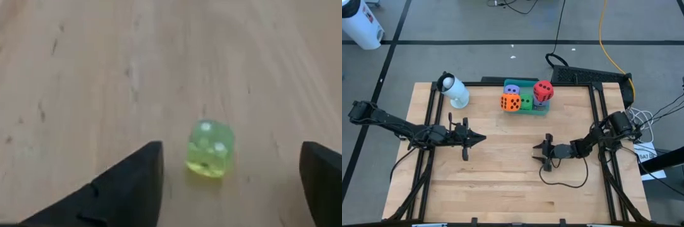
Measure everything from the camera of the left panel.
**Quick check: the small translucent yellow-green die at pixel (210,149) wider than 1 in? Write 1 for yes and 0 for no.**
0

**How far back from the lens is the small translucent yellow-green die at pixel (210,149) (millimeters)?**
104 mm.

